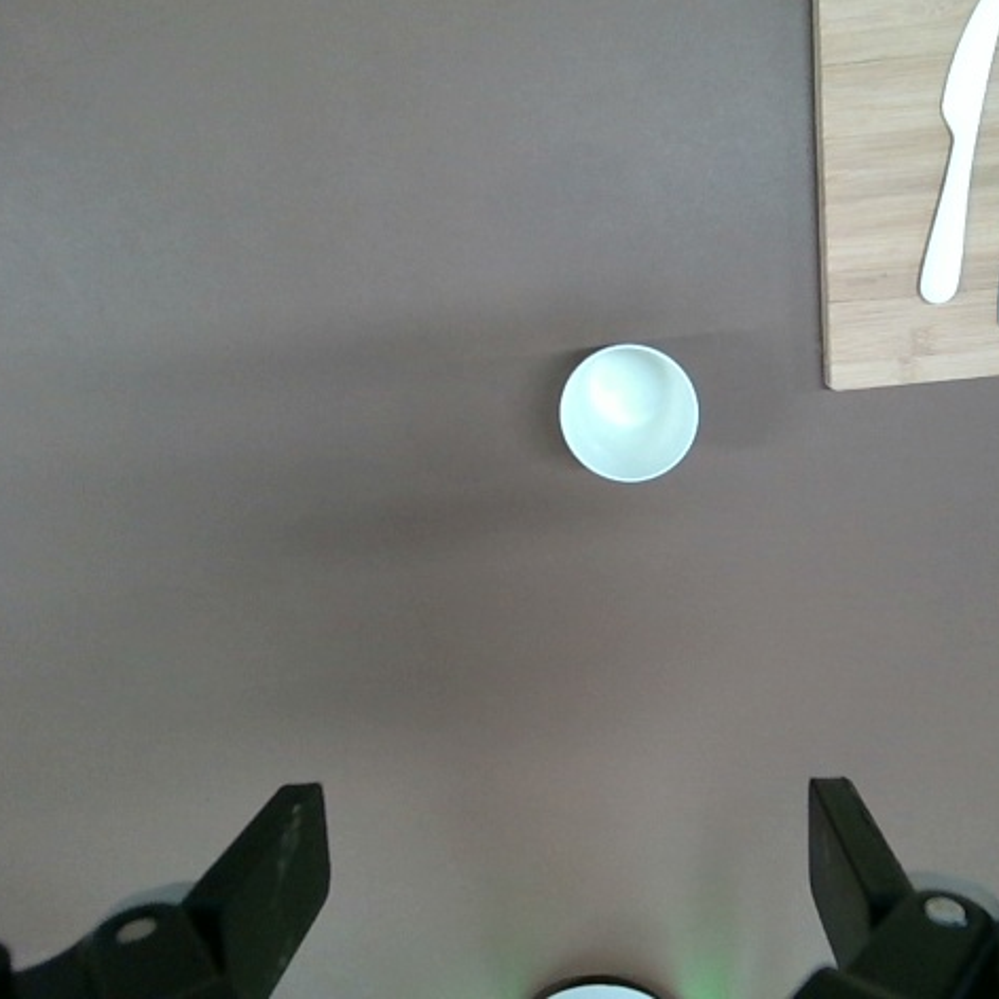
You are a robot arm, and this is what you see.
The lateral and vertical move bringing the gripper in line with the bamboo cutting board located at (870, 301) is seventeen centimetres to the right and fourteen centimetres up.
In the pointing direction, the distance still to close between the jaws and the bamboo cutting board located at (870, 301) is thirty-five centimetres.
